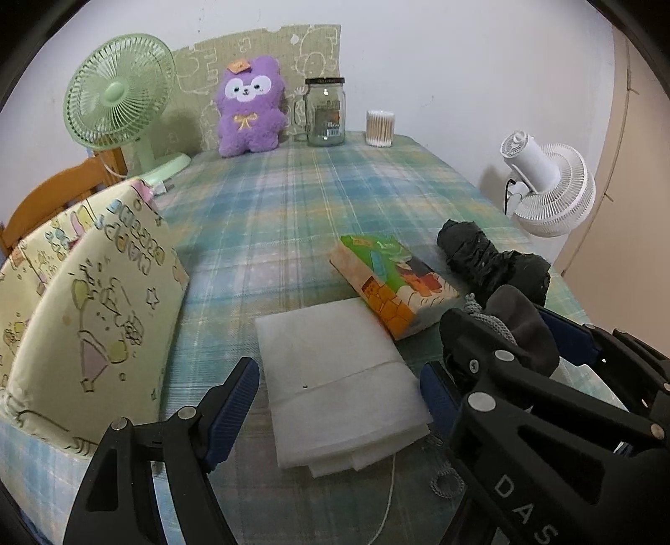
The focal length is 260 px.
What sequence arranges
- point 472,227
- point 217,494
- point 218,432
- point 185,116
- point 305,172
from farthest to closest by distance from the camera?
point 185,116 → point 305,172 → point 472,227 → point 217,494 → point 218,432

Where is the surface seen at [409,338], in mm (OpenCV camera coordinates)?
(45, 28, 156)

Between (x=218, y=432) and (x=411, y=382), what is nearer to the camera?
(x=218, y=432)

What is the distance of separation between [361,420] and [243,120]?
0.500 metres

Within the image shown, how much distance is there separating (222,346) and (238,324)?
0.064 feet

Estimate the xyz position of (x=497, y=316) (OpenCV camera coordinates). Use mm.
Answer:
(80, 11, 110)

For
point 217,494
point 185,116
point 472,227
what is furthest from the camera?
point 185,116

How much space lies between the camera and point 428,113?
1.626 feet

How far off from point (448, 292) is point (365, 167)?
0.277m

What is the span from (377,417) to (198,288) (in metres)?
0.165

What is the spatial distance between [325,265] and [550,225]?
1.957 ft

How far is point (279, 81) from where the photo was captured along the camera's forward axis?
370 mm

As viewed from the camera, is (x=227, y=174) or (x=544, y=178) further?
(x=544, y=178)

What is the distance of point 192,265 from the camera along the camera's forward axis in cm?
20.4

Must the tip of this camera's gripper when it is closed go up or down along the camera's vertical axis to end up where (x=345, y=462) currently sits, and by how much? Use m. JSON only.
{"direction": "down", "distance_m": 0.038}

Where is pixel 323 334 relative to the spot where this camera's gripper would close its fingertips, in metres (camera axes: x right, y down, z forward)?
(-0.007, -0.013, 0.003)

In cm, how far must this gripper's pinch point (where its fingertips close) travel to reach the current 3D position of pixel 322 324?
2.1

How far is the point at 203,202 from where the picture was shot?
0.946 ft

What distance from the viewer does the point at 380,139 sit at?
0.434 meters

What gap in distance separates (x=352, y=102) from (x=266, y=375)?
23.03 inches

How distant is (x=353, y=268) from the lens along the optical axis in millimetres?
150

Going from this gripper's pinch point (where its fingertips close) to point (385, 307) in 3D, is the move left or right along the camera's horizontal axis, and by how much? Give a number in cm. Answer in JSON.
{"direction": "right", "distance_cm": 2.6}

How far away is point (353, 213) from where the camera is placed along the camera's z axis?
255 mm

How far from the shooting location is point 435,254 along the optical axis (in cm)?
21.2

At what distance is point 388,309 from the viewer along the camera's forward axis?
0.442 ft

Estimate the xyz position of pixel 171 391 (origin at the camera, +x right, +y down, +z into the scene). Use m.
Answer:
(-0.103, 0.061, 0.127)
